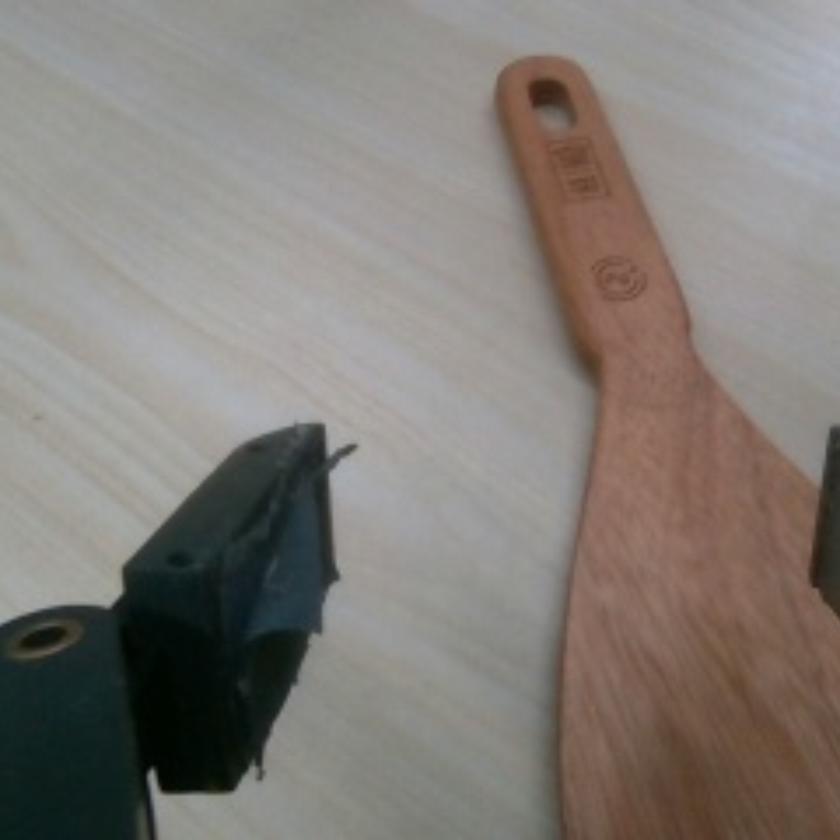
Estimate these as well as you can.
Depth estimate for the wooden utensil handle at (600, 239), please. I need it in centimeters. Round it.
It's roughly 16cm from the lens.
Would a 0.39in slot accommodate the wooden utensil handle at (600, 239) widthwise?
no
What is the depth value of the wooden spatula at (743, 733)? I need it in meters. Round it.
It's roughly 0.12m from the lens.
